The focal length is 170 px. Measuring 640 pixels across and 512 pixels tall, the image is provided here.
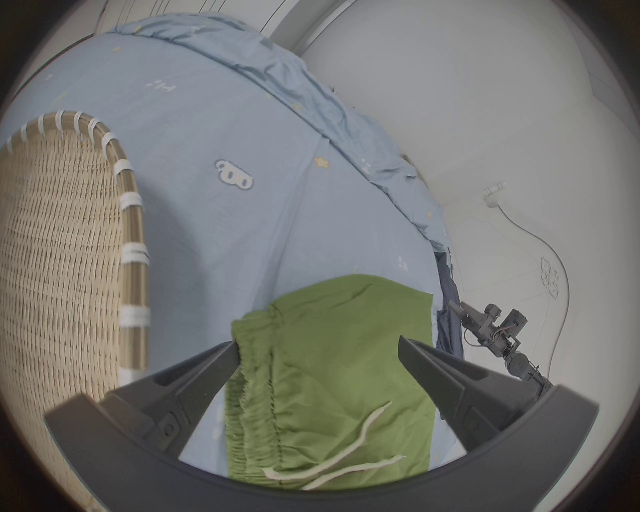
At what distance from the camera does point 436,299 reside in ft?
1.672

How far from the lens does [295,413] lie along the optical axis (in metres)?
0.129

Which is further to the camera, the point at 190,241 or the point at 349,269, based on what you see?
the point at 349,269

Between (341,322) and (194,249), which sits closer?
(194,249)

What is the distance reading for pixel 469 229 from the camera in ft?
3.015

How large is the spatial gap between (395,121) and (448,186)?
71.7 cm

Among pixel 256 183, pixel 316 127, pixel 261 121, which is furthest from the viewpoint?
pixel 316 127

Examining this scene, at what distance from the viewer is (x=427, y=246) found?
63.3 cm

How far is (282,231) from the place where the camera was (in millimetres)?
200

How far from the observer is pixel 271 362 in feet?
0.448

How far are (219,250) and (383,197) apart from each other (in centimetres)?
45.7

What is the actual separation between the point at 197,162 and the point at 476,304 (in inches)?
47.83

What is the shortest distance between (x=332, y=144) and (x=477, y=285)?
104.8cm

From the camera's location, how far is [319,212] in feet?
0.844

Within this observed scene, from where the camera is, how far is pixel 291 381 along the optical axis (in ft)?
0.463

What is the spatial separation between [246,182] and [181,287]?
13.8cm

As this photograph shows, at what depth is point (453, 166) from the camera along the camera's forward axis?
1256mm

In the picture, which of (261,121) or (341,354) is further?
(261,121)

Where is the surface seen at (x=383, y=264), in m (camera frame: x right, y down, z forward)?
(0.126, 0.016, 0.334)

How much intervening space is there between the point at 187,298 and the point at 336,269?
18.0cm

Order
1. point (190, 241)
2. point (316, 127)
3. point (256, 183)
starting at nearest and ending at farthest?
point (190, 241)
point (256, 183)
point (316, 127)

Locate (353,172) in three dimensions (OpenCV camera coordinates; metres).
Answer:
(0.081, -0.205, 0.396)

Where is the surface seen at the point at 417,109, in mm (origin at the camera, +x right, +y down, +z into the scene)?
(730, -1108, 945)
